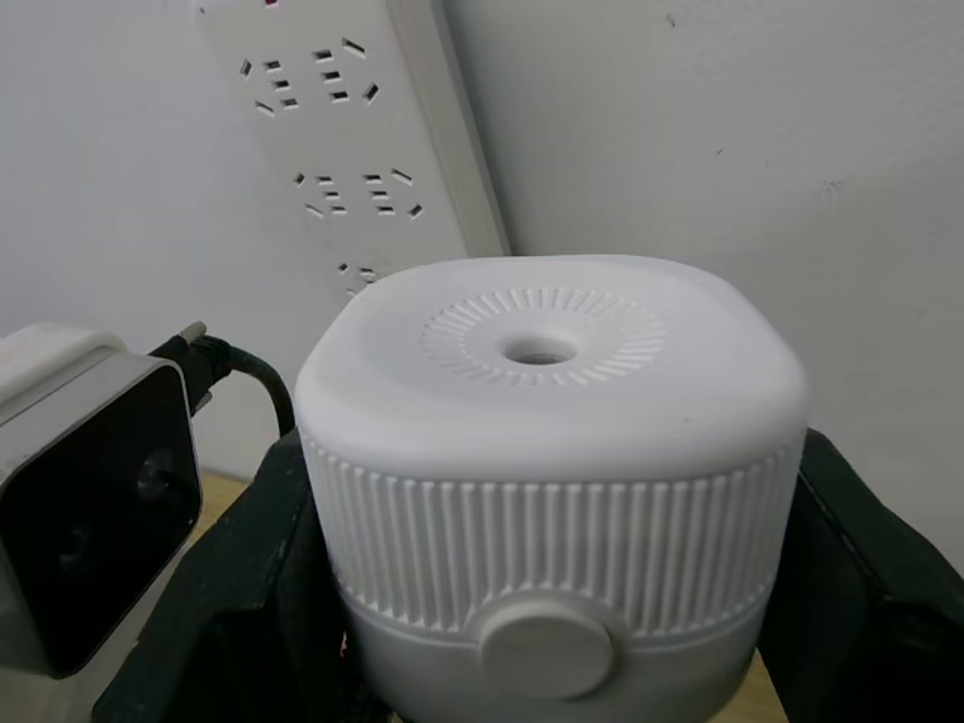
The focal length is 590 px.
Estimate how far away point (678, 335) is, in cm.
7.0
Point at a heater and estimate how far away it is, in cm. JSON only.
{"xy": [550, 439], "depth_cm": 5.4}
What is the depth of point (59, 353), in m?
0.100
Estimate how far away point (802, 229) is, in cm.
17.7
